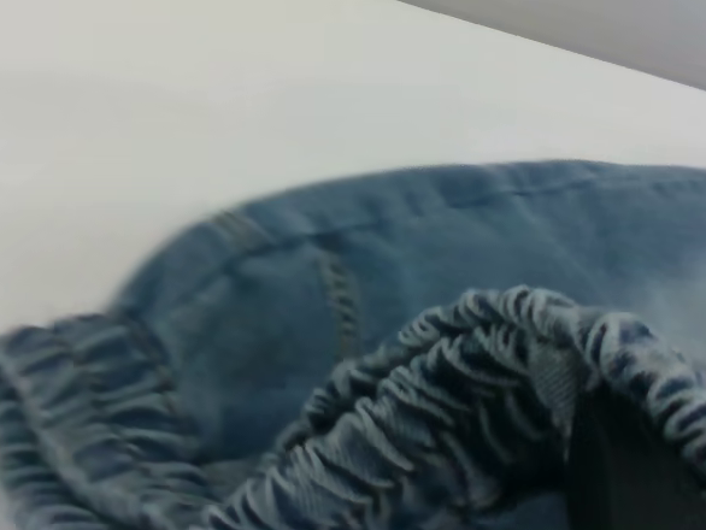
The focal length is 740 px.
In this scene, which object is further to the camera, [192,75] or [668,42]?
[668,42]

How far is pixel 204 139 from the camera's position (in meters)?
0.283

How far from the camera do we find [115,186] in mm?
255

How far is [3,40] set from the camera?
0.261m

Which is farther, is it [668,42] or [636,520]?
[668,42]

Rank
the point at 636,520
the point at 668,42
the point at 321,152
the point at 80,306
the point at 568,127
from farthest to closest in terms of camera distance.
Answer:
the point at 668,42
the point at 568,127
the point at 321,152
the point at 80,306
the point at 636,520

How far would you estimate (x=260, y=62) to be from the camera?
316 mm

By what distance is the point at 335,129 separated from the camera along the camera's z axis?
1.047 ft

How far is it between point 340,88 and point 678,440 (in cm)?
25.6

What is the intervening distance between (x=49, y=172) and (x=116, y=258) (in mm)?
36

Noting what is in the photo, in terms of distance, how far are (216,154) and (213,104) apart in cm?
2.4

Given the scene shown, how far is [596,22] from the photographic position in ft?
1.742

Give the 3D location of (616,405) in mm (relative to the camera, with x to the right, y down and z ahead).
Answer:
(41, 22, 115)

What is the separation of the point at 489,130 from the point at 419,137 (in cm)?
4.8

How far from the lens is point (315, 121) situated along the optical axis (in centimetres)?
31.5

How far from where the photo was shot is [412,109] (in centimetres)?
35.1

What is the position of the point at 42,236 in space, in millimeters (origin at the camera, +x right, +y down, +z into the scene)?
(-97, -9, 235)

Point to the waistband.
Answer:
(459, 393)
